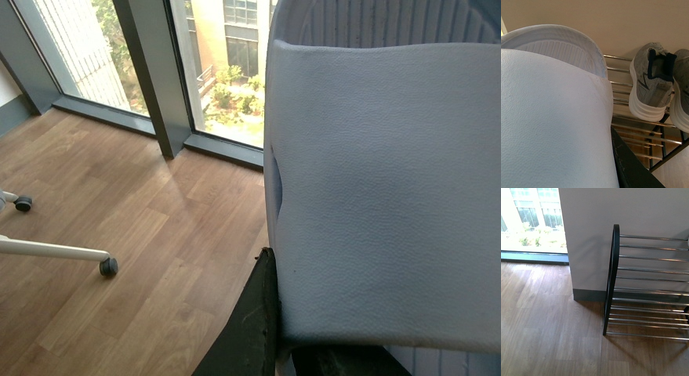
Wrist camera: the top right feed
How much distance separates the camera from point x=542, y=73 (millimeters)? 69 mm
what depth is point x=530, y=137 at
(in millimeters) 63 mm
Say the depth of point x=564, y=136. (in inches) 2.5 in
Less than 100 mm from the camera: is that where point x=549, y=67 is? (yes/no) yes
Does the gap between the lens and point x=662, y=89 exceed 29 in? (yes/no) no
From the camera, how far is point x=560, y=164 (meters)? 0.061 m
